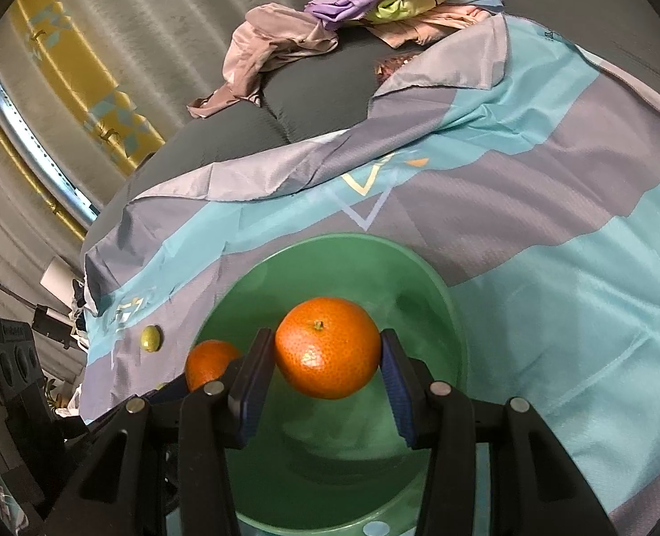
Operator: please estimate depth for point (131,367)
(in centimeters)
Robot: Around 37.0 centimetres.
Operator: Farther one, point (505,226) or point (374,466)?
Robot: Point (505,226).
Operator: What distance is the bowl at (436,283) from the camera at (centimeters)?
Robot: Around 14.3 centimetres.
